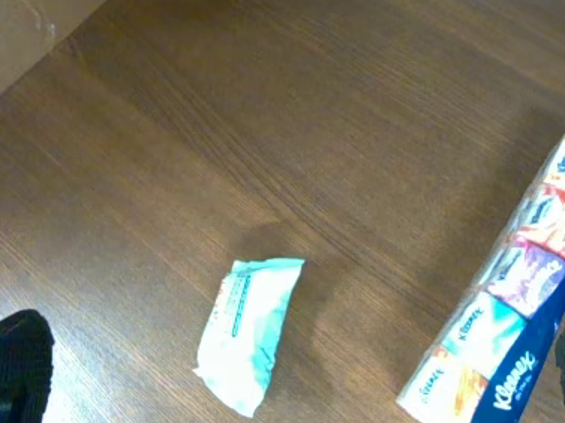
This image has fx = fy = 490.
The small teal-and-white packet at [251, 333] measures 60 millimeters across.
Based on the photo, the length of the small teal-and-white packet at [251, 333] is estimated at 114 millimeters.
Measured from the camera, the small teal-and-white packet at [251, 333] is 387 millimeters away.
